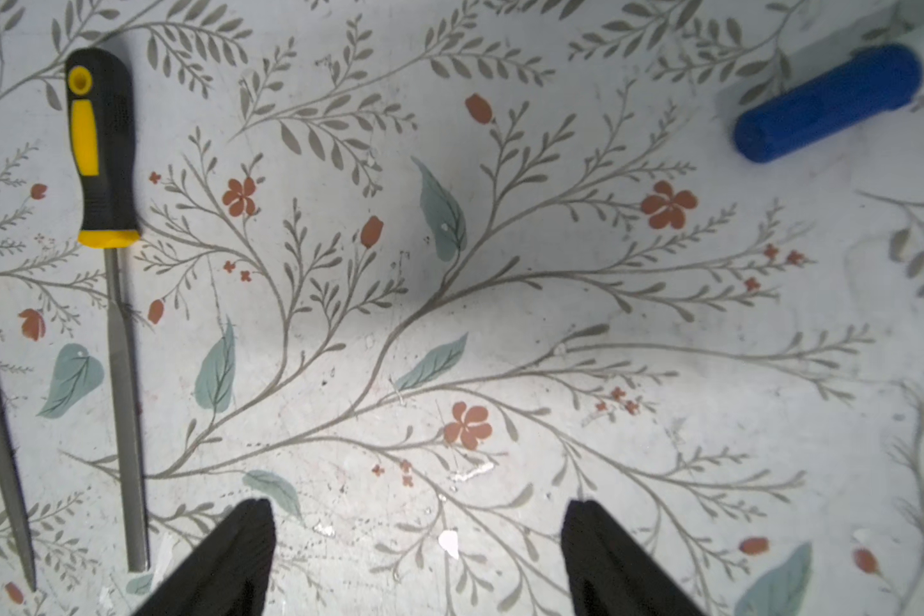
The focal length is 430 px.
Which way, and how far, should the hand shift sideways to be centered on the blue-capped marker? right by 11.9 centimeters
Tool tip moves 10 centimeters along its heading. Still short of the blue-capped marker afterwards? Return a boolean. false
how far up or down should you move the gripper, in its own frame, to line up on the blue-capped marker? up by 8.2 centimeters
